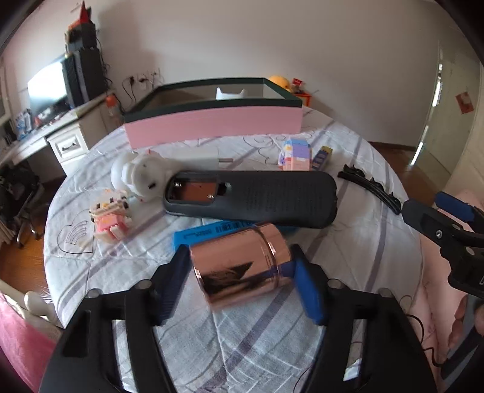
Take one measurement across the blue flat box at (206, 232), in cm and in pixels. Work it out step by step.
Physical size ≈ 6.0 cm
Endpoints: (173, 241), (248, 222)
Size in the image = √((248 − 173)² + (241 − 222)²) = 77 px
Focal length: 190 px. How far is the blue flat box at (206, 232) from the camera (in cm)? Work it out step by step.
Depth = focal length × physical size / size in the image = 190 × 6.0 / 77 = 14.8 cm
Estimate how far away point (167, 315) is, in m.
0.067
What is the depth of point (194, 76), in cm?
108.2
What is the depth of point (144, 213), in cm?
16.4
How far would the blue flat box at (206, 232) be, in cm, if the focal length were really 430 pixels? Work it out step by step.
Depth = focal length × physical size / size in the image = 430 × 6.0 / 77 = 33.5 cm
